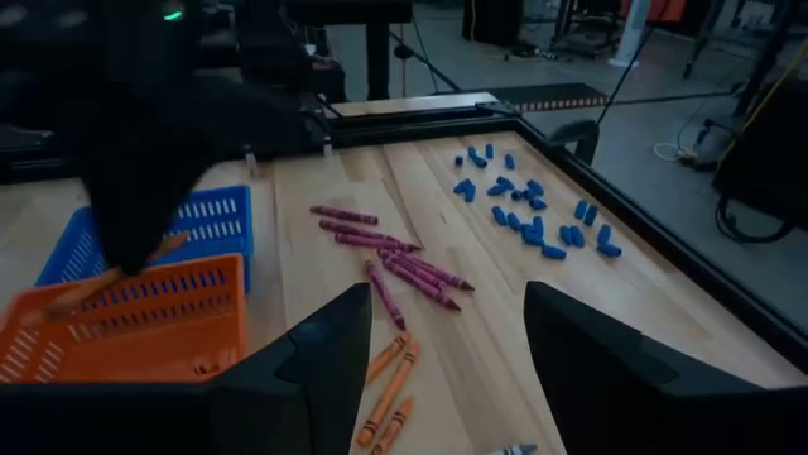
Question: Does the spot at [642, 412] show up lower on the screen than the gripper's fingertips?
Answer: Yes.

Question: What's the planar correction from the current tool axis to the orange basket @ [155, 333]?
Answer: To line the gripper up with the orange basket @ [155, 333] in its own frame, it should move 0.216 metres to the left and 0.139 metres down.

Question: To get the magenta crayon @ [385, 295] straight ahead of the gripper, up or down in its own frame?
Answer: In gripper coordinates, pointing straight at the magenta crayon @ [385, 295] requires the gripper to move down.

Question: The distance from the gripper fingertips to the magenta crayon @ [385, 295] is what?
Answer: That's about 0.267 metres.

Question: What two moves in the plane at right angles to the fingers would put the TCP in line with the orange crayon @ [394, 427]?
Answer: You'd go 0.021 metres to the left and 0.166 metres down.

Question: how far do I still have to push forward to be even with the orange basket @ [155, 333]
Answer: Roughly 0.182 metres.

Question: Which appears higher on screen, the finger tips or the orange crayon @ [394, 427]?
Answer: The finger tips are higher in the camera image.

